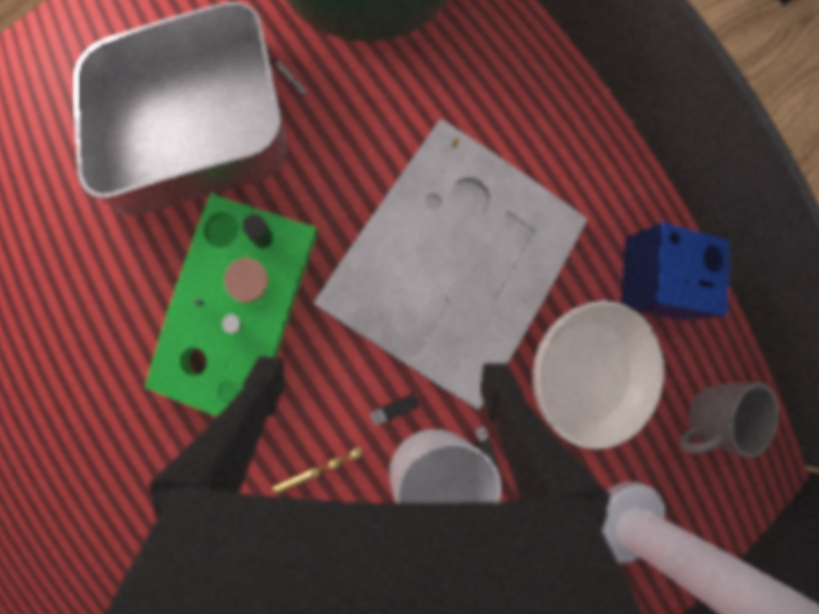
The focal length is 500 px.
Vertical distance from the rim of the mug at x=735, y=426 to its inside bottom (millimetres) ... 77 mm
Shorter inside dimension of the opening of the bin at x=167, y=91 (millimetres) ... 165 mm
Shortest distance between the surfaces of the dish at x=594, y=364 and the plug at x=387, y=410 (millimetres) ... 107 mm
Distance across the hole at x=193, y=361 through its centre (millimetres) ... 26 mm
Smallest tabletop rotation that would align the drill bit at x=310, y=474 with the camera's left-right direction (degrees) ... 27°
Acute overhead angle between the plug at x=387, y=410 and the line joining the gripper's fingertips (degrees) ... 25°
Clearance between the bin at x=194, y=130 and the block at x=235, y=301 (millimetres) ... 9 mm
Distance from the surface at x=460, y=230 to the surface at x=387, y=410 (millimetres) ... 179 mm
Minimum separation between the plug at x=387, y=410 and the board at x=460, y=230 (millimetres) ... 19 mm
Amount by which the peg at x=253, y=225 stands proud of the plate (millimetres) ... 47 mm
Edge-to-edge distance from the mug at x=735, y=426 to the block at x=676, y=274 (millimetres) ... 76 mm
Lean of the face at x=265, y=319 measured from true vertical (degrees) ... 90°
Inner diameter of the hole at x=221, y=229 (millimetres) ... 33 mm
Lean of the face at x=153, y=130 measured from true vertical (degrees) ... 90°
